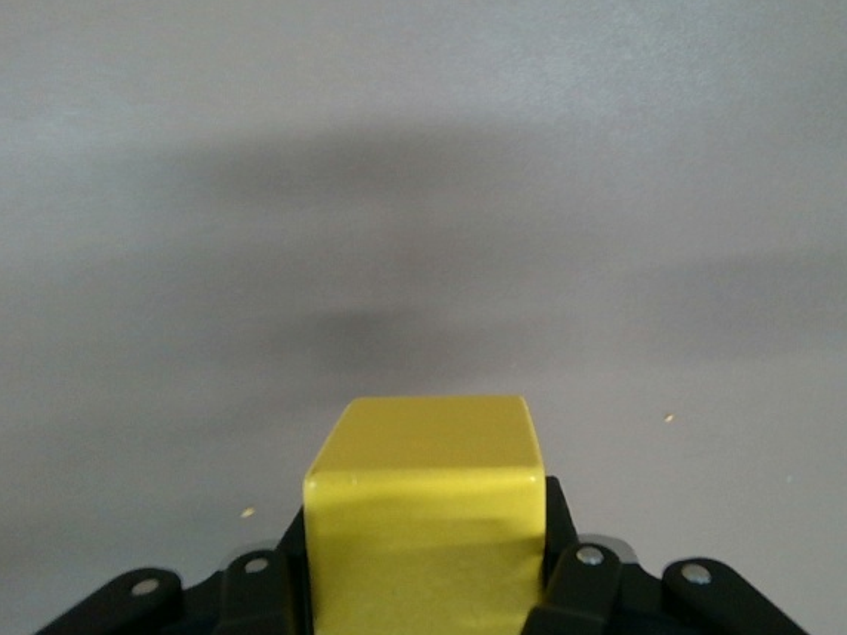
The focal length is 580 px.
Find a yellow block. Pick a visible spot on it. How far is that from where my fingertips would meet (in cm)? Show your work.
Where the fingertips would meet: pixel (436, 505), depth ~ 16.4 cm
Yellow block: pixel (427, 493), depth ~ 11.3 cm
Ahead = object depth - fingertip depth = 11.3 - 16.4 = -5.1 cm
Right of the fingertips ~ 0.1 cm
Down from the fingertips ~ -2.1 cm
Distance = sqrt(ahead**2 + right**2 + down**2) = sqrt((-5.1)**2 + 0.1**2 + (-2.1)**2) = 5.5 cm
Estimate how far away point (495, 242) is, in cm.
28.2
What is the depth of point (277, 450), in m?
0.318
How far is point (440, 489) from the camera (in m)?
0.113
